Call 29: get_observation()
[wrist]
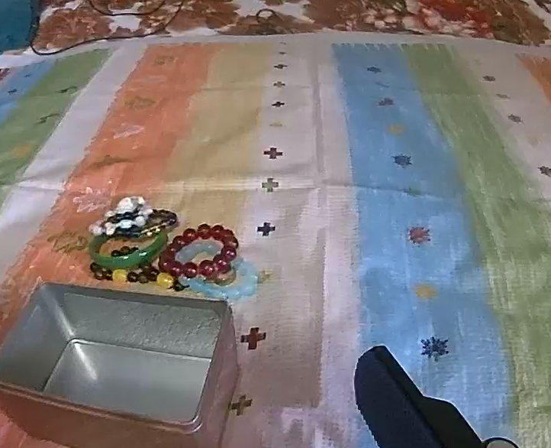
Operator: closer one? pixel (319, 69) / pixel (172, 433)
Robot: Pixel (172, 433).
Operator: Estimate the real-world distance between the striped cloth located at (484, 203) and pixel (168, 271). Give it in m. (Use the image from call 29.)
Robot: 0.315 meters.
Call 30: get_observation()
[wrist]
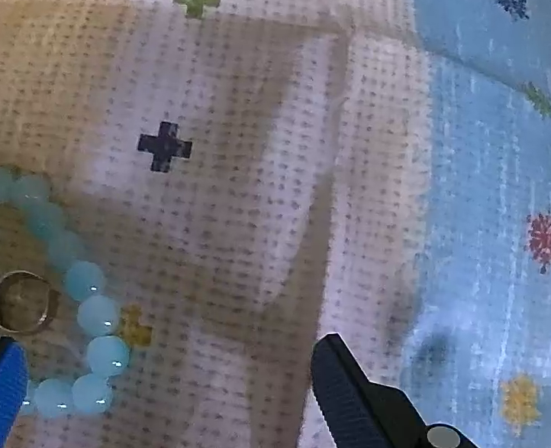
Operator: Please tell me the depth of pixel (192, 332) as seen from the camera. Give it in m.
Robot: 0.125 meters.
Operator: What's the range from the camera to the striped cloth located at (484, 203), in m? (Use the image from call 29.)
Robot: 0.444 meters.
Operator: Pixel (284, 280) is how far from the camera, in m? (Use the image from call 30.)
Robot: 0.133 meters.
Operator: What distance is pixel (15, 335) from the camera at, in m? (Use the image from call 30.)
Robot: 0.117 meters.
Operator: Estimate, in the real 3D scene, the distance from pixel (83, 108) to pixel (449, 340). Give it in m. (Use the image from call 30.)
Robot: 0.137 meters.
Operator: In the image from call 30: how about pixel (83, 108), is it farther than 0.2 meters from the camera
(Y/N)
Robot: N.
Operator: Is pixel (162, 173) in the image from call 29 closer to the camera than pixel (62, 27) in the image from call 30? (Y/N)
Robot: N.
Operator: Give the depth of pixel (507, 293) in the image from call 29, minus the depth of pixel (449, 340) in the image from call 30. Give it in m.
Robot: 0.226 meters.
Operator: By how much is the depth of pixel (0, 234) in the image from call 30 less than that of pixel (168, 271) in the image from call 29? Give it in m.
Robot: 0.267 meters.
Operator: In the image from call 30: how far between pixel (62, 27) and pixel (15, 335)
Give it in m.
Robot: 0.106 meters.
